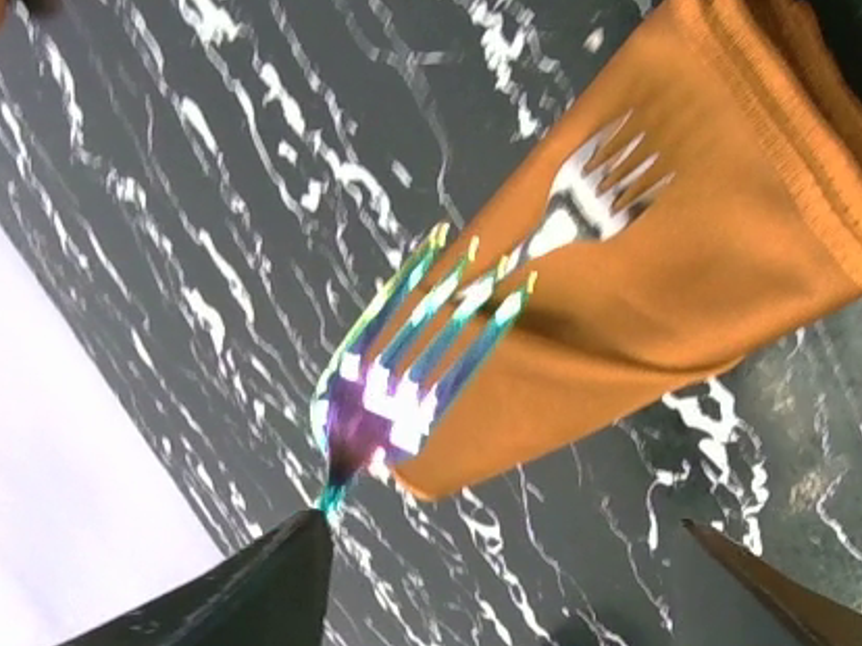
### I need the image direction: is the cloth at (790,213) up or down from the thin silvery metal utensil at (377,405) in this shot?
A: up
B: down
A

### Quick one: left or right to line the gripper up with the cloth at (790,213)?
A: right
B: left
A

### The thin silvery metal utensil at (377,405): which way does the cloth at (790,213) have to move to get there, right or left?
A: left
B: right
A

